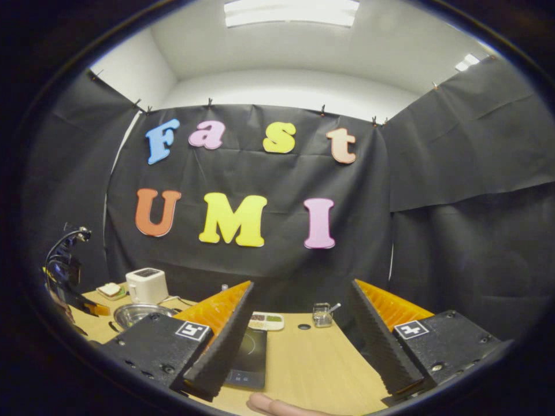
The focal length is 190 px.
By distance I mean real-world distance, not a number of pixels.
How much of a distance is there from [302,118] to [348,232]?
0.976 metres

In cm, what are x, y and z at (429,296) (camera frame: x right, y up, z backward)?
(65.9, -45.3, -52.6)

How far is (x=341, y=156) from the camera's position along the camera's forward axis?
3.694 feet

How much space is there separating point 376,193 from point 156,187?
1.437 m

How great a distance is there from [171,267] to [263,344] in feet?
2.550

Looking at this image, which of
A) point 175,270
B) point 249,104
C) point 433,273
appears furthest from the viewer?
point 249,104

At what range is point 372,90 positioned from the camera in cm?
210.7

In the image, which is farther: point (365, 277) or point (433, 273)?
point (365, 277)

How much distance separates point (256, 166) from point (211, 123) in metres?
0.579

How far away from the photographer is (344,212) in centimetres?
101.3

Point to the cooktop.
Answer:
[248, 357]

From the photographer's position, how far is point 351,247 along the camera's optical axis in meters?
0.972

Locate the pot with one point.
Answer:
(139, 314)

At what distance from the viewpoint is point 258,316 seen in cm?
72.2

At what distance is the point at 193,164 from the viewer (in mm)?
1122

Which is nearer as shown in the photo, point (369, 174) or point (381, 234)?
point (381, 234)

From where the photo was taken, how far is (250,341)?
0.463 metres

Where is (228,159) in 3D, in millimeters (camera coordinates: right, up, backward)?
(-323, 350, -1138)

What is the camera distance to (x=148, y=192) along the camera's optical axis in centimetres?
103.6
